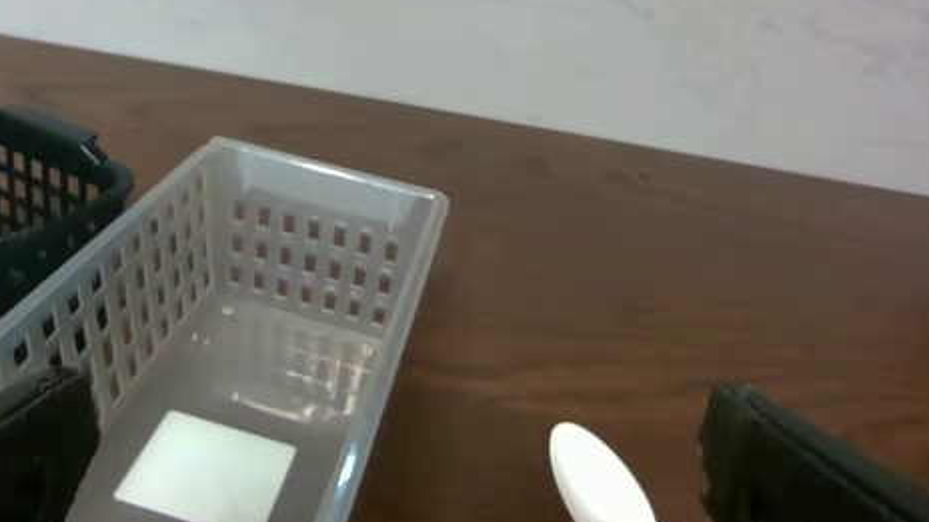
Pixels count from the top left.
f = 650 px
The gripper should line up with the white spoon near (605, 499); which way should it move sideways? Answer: Right.
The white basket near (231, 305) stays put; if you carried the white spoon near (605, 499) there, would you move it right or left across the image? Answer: Left.
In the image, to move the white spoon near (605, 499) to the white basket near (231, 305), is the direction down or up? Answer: Up.
